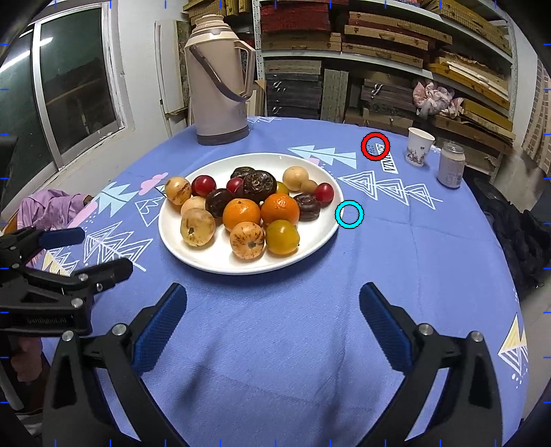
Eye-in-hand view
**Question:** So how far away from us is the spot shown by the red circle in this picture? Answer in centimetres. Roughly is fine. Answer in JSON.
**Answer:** {"value_cm": 50}

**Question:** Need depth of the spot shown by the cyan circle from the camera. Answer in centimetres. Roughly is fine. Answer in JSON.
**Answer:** {"value_cm": 30}

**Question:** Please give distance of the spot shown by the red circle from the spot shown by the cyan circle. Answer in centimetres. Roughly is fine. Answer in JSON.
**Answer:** {"value_cm": 33}

